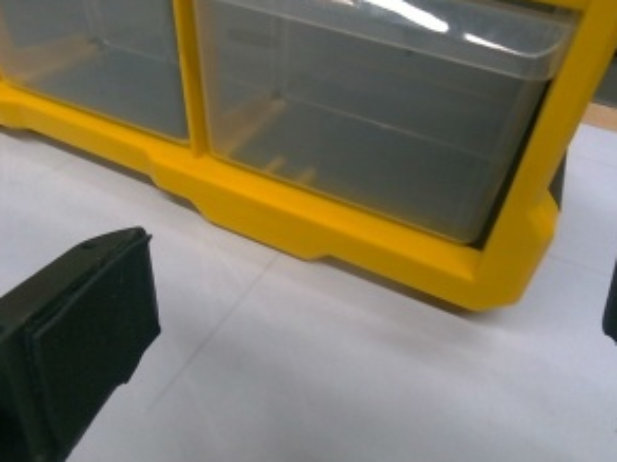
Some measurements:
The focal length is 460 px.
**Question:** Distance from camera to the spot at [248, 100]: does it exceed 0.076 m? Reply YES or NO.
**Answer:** YES

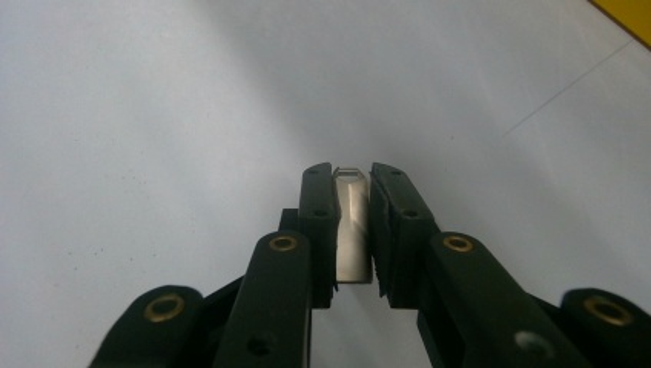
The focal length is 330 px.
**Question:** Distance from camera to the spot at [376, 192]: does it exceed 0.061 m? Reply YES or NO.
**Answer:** YES

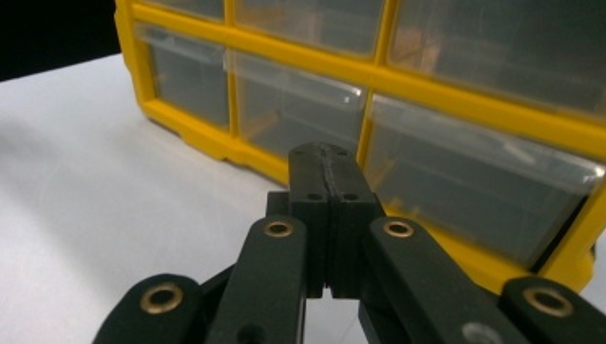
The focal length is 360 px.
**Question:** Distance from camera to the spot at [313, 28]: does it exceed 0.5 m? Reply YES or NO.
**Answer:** NO

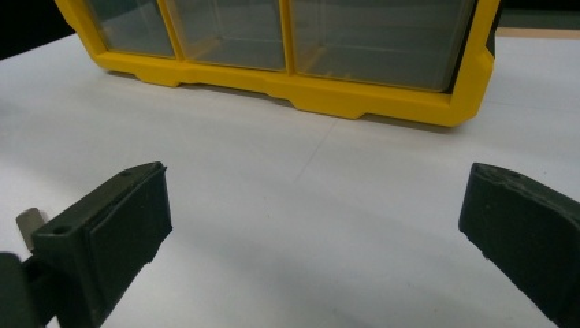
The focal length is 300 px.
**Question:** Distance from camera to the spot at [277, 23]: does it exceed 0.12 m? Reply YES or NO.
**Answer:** YES

